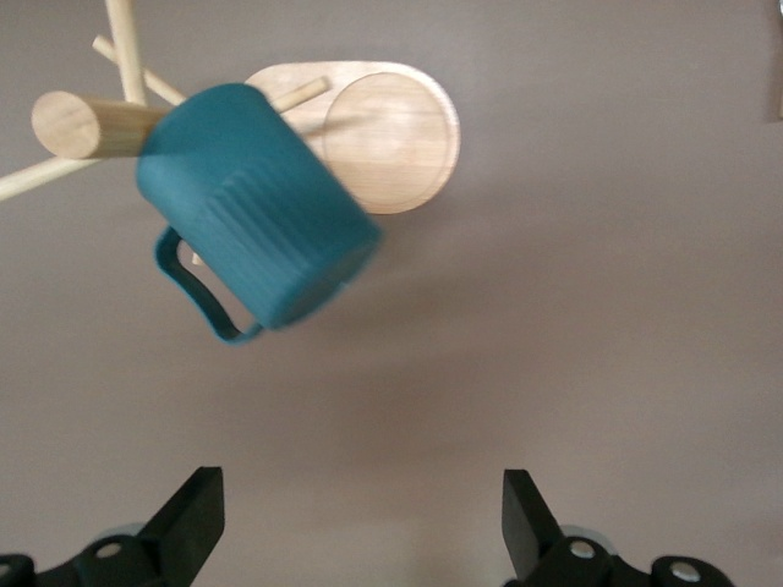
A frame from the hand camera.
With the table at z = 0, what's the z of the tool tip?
34.2 centimetres

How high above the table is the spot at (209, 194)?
26.9 centimetres

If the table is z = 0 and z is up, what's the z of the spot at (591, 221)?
0.0 centimetres

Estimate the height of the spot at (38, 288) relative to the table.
0.0 centimetres

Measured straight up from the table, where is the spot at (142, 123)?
25.7 centimetres

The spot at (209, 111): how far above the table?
25.3 centimetres

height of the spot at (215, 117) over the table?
25.4 centimetres

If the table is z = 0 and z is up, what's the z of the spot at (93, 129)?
29.0 centimetres

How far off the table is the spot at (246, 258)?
27.3 centimetres

